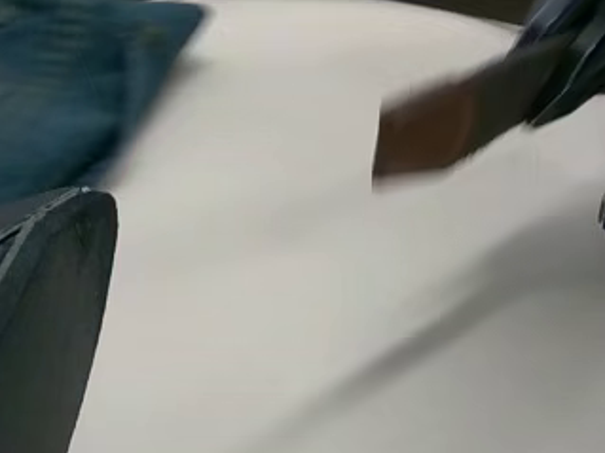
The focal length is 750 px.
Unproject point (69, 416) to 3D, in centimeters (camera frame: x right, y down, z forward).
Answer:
(-2.5, 2.0, 8.1)

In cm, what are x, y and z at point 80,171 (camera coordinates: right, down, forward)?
(-8.2, -2.1, 27.5)

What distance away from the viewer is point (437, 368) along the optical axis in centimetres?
22.4

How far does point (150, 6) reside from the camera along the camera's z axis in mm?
352

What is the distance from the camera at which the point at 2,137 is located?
26.9cm

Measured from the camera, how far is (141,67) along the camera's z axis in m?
0.318

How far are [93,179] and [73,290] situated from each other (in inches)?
7.74

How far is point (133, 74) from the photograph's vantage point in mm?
314

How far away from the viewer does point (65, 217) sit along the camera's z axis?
0.266 ft

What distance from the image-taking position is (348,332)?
0.757 feet

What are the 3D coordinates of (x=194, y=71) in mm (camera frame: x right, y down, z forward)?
(-51, -73, 346)

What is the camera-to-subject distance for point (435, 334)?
0.767ft

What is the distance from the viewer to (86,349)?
0.089m
